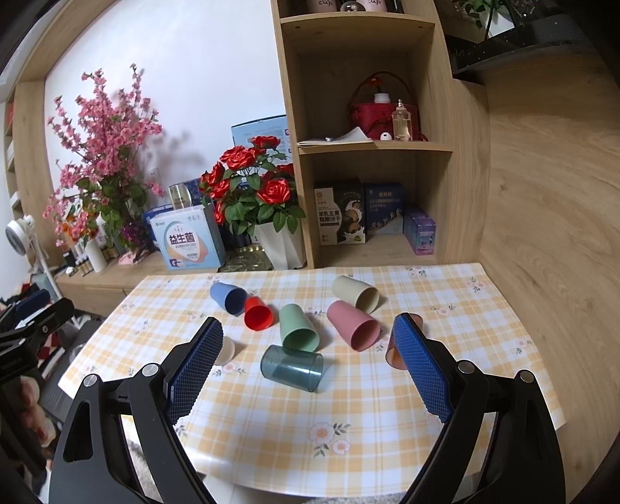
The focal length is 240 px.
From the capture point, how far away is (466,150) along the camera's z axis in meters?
0.484

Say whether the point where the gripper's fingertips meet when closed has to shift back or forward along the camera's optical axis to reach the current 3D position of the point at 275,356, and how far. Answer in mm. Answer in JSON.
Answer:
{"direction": "forward", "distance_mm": 248}

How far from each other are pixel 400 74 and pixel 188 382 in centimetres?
101.1

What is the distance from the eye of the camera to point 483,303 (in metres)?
0.477

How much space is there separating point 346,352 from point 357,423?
0.156 metres

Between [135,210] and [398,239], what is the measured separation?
1.347 meters

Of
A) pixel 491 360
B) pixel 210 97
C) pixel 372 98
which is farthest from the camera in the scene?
pixel 210 97

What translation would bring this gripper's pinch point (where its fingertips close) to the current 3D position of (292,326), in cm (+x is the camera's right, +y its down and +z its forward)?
(-2.6, 9.1, 30.4)

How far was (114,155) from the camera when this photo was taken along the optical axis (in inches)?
29.26

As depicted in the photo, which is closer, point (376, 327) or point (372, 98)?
point (376, 327)

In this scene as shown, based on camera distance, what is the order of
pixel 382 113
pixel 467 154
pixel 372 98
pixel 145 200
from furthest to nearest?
pixel 145 200
pixel 372 98
pixel 382 113
pixel 467 154

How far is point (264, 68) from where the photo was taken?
29.11 inches

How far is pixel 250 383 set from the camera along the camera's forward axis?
0.396m

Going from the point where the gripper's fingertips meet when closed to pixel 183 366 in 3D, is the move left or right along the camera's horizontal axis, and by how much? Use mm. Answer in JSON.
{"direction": "left", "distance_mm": 47}

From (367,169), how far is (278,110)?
0.433 metres

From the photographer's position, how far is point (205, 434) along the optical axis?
0.297 meters

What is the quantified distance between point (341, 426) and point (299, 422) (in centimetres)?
6.8

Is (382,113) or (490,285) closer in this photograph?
(490,285)

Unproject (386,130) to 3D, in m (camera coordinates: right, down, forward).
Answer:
(0.257, -0.404, 0.658)

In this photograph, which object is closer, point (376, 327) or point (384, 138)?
point (376, 327)

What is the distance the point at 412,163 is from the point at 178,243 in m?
0.982

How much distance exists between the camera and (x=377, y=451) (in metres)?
0.255

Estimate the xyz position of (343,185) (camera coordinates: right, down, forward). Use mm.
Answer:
(135, -260, 831)

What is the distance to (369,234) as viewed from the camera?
0.940 meters

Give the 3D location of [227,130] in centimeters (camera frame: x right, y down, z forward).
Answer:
(-33.9, -54.6, 88.8)

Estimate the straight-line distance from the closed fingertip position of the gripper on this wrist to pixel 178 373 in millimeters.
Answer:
75

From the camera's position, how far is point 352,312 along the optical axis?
448 millimetres
